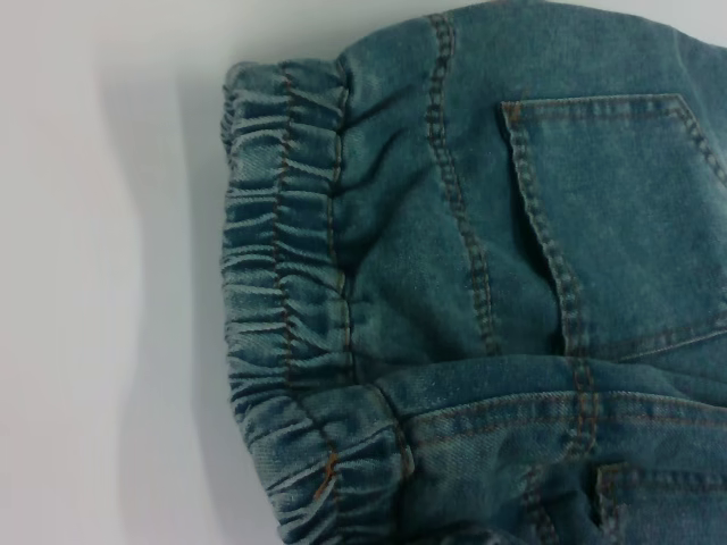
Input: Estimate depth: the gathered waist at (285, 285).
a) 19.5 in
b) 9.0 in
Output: b
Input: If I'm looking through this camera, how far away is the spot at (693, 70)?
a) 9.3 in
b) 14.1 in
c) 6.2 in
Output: b
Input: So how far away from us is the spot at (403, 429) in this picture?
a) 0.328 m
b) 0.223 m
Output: b
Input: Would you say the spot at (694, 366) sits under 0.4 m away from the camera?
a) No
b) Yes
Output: b
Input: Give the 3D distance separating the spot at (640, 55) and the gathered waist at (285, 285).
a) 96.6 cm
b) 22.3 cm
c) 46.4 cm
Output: b
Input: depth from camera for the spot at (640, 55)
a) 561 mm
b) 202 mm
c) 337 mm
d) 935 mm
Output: c
